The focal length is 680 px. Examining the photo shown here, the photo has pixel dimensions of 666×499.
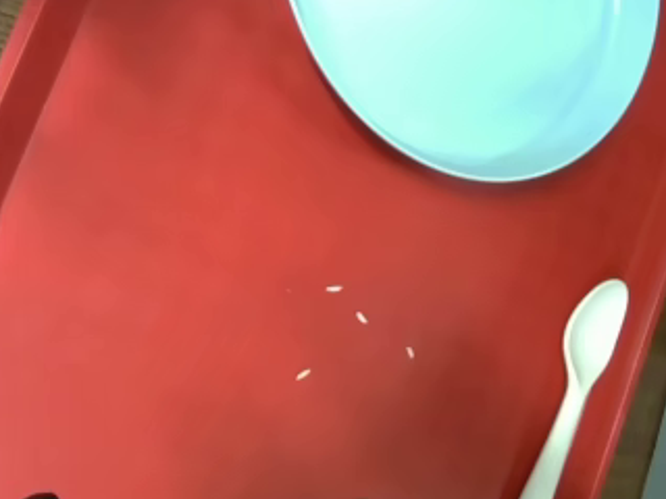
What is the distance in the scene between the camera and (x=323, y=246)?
0.277 meters

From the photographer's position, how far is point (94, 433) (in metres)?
0.249

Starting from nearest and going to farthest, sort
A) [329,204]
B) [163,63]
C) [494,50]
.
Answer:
[163,63]
[329,204]
[494,50]

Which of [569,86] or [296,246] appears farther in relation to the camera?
[569,86]

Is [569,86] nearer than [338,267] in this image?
No

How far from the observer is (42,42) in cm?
23.4

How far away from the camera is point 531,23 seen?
1.008 feet

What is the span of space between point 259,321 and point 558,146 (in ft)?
0.509

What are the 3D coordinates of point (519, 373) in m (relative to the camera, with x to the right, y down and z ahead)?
(0.089, 0.059, 0.313)

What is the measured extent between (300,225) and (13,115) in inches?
4.13

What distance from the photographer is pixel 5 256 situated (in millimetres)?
238

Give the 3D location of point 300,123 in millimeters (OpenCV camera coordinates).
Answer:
(-12, -49, 273)

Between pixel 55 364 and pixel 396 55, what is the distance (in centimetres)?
17.7

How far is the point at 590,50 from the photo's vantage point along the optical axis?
31.7 centimetres

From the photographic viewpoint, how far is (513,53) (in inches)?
11.98

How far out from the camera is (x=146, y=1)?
0.829 ft

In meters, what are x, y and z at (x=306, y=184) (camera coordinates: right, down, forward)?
(-0.010, -0.026, 0.274)

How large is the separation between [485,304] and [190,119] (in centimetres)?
15.0

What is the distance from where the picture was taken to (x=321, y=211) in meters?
0.277

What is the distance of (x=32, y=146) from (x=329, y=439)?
15.6cm

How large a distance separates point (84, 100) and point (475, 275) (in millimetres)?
173

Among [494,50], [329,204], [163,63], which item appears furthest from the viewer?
[494,50]

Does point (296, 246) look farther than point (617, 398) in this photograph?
No
